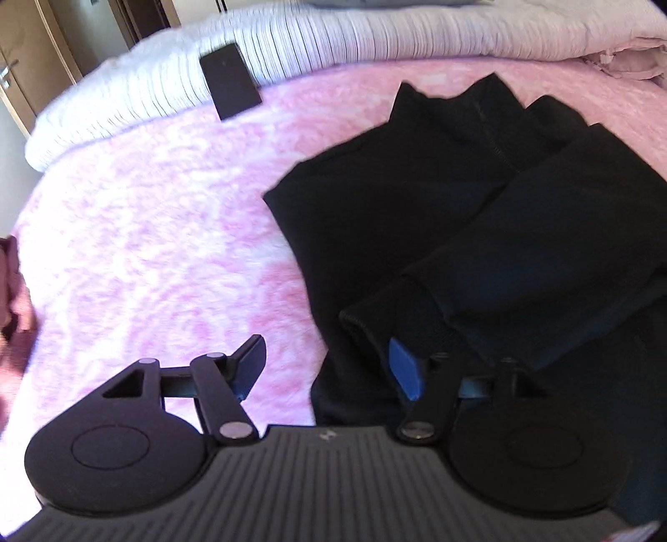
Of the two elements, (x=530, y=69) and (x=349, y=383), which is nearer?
(x=349, y=383)

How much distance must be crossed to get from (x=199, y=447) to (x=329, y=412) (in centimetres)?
12.6

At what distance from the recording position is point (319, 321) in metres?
0.209

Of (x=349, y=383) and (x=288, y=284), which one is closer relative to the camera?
(x=349, y=383)

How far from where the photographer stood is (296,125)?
1.236ft

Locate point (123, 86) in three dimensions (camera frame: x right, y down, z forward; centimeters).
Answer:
(-39.7, -35.3, 42.7)

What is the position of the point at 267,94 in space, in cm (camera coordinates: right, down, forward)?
(-10.3, -29.1, 45.3)

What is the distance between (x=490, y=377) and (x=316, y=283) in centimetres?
15.7

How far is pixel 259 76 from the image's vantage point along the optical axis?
1.487ft

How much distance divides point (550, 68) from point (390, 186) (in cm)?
57.1

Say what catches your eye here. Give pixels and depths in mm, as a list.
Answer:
- pink fluffy blanket (146,250): 289 mm
- black zip-neck garment (417,209): 250 mm
- white ribbed duvet (334,42): 434 mm

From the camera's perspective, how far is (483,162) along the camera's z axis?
0.276 meters

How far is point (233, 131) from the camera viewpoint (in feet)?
1.312

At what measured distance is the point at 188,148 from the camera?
1.306 ft

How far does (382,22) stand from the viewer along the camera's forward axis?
1.367ft

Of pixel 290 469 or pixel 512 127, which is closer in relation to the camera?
pixel 290 469

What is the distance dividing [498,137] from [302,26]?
1.246 ft

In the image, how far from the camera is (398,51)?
45.3 centimetres
